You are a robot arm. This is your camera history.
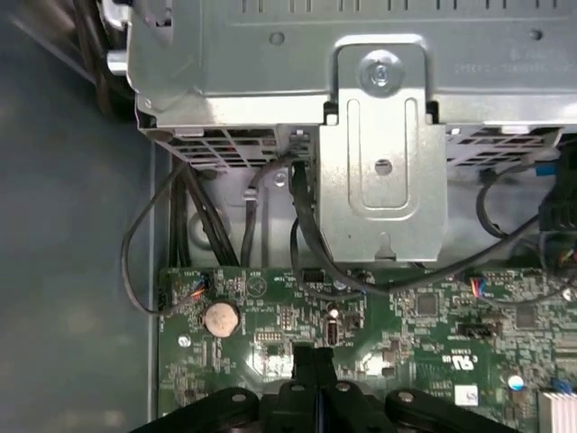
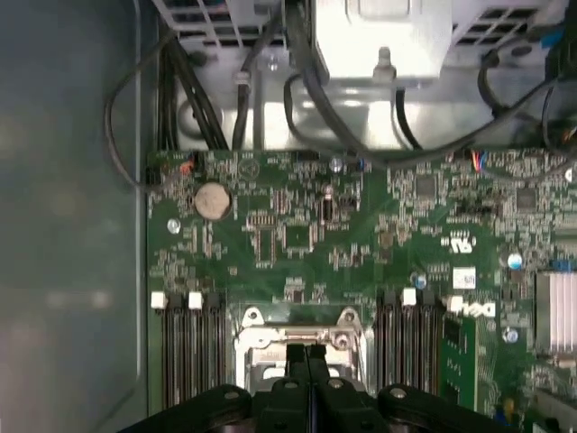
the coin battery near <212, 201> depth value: 0.203 m
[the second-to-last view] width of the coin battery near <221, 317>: 0.021 m
